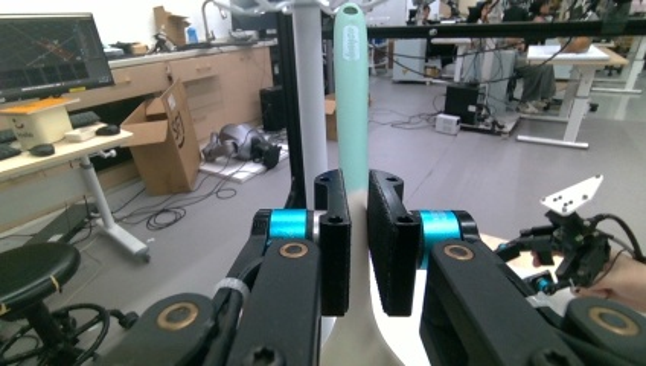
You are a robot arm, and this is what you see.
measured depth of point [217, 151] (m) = 2.60
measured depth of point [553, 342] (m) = 0.05
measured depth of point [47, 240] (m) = 1.75
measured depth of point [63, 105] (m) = 1.33
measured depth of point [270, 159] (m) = 2.48
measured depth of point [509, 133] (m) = 3.15
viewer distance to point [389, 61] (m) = 5.69
